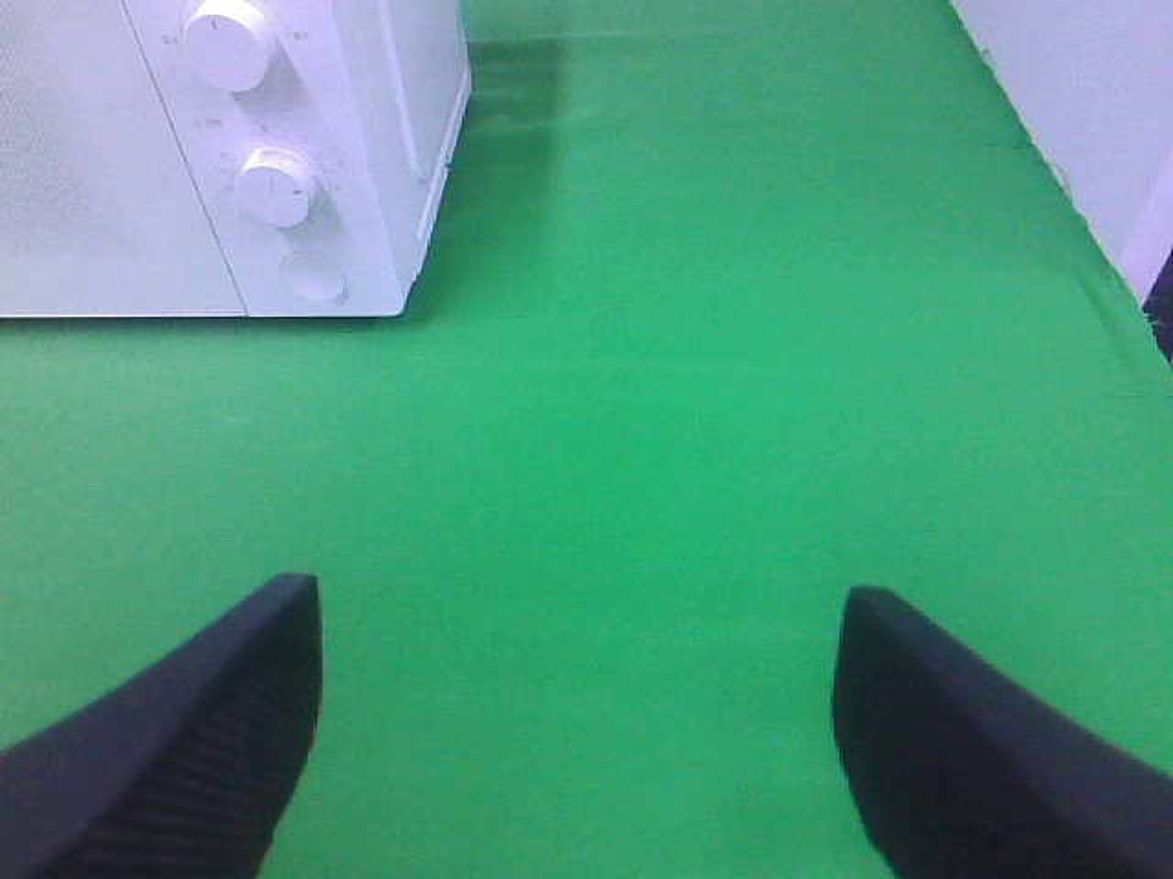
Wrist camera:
Prompt: At what distance from the camera does the round button located at (x=312, y=273) appear? Roughly is fine.
Response: 518mm, roughly.

Prompt: Let's figure out how wide the round button located at (x=312, y=273) is. Roughly is fine.
Response: 35mm wide.

